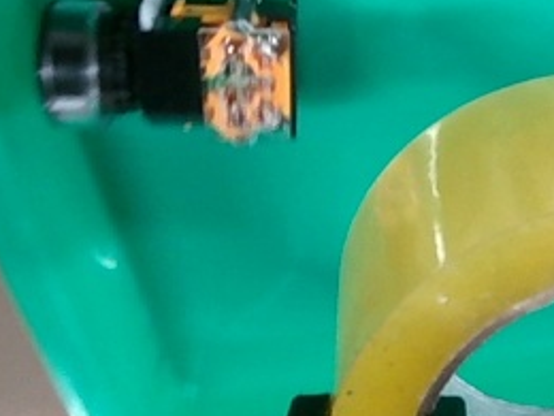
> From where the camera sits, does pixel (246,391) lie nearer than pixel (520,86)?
Nope
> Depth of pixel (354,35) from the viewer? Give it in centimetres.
24.1 centimetres
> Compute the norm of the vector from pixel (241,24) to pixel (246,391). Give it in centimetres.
16.2 centimetres
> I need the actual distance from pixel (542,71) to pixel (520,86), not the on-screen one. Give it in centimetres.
9.1 centimetres
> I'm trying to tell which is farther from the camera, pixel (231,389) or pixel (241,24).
Pixel (231,389)
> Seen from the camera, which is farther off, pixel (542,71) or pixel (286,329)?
Pixel (286,329)
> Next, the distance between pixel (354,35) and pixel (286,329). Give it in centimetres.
12.1 centimetres
